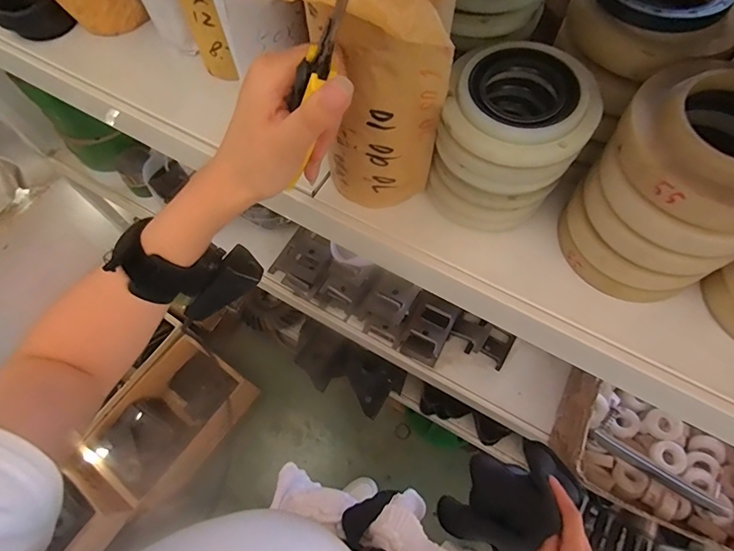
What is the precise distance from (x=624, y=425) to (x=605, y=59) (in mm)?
510

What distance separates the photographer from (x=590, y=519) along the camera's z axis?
0.87 meters

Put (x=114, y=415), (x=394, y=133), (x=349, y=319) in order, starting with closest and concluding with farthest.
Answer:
(x=394, y=133) → (x=349, y=319) → (x=114, y=415)

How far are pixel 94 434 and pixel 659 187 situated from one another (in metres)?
1.35

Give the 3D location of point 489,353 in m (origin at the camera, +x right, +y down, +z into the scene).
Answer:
(0.188, 0.119, 0.672)

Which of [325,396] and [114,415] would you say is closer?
[114,415]

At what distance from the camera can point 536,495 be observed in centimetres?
42.5

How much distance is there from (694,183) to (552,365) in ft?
1.56

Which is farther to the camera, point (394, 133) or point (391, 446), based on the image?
point (391, 446)

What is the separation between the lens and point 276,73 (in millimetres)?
232

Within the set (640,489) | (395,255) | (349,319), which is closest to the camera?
(395,255)

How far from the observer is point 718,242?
0.25m

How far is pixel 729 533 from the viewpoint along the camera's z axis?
0.54 m

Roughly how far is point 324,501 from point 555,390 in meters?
0.39

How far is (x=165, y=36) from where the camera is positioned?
0.47 m

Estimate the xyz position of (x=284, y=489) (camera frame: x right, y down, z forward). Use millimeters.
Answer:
(-96, 249, 507)

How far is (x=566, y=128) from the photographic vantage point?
27.3cm

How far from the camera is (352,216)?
396mm

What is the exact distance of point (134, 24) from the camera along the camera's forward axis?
49.3 cm

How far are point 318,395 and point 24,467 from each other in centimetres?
121.3

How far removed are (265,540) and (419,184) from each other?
0.913ft

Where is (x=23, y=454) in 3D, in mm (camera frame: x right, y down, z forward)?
(-161, 84, 205)

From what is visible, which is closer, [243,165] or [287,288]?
[243,165]
